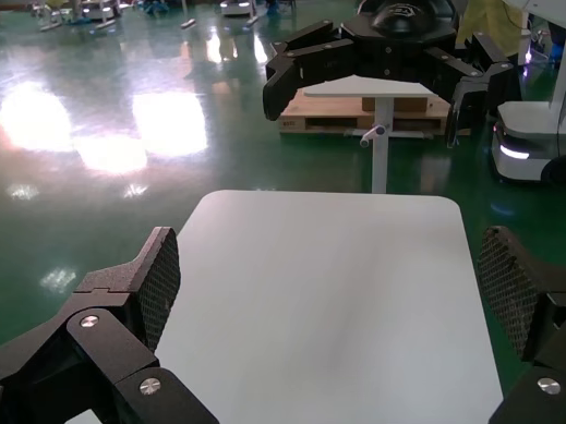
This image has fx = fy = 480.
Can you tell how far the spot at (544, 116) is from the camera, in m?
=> Around 2.151 metres.
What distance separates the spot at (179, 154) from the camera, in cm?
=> Depth: 291.3 centimetres.
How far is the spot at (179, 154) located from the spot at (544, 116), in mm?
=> I get 1988 millimetres.
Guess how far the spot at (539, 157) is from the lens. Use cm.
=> Somewhere near 213.6 centimetres.
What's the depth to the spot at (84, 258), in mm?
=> About 2120 millimetres from the camera.
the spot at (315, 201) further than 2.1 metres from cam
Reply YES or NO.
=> NO
